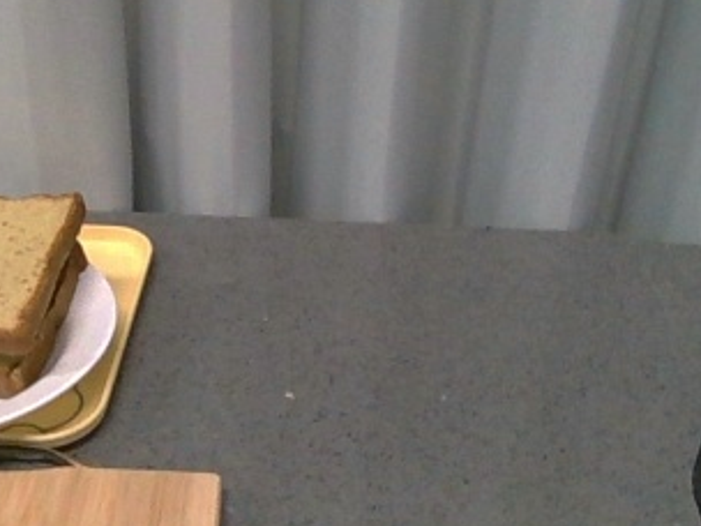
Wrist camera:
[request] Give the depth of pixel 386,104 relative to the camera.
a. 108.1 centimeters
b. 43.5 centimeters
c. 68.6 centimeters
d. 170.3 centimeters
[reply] c
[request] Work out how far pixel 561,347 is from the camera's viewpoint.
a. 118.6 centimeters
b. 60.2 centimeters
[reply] b
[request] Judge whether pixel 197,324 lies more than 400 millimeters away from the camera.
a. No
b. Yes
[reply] b
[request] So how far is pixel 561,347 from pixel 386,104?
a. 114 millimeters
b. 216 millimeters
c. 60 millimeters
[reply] b
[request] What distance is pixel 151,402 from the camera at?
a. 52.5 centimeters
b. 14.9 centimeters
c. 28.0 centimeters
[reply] a
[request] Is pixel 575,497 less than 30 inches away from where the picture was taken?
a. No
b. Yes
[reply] b
